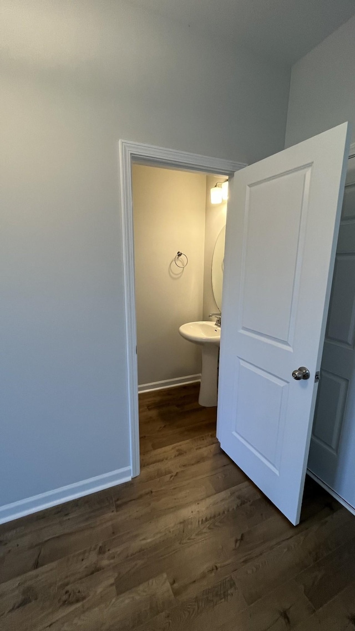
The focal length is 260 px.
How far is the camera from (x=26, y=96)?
113 centimetres

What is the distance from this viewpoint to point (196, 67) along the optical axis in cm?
140

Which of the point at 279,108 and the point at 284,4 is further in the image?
the point at 279,108

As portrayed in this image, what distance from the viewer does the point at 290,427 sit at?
135 cm

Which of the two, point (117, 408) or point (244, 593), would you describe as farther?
point (117, 408)

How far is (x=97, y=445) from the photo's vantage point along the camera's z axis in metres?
1.58

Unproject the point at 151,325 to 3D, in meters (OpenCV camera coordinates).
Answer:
(-0.28, 0.11, 2.75)

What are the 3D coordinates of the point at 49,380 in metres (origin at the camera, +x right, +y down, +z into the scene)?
(-0.69, 0.35, 1.39)

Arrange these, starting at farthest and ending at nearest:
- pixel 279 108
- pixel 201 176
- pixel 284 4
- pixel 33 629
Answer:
pixel 201 176, pixel 279 108, pixel 284 4, pixel 33 629

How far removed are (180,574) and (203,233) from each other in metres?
2.64

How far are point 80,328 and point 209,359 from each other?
139 cm

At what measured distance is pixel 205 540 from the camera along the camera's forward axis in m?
1.35

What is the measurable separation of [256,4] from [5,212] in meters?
1.55

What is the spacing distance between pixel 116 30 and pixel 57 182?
30.6 inches

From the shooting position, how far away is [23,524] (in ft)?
4.71

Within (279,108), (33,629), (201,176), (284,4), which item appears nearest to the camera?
(33,629)

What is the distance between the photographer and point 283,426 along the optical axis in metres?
1.41

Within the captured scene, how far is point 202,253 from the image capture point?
111 inches

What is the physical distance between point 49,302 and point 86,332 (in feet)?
0.80

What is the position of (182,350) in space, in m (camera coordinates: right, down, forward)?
(0.06, 0.40, 2.96)

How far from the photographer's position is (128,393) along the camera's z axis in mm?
1593

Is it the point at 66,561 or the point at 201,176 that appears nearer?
the point at 66,561

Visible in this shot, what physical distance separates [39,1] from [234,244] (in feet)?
4.62
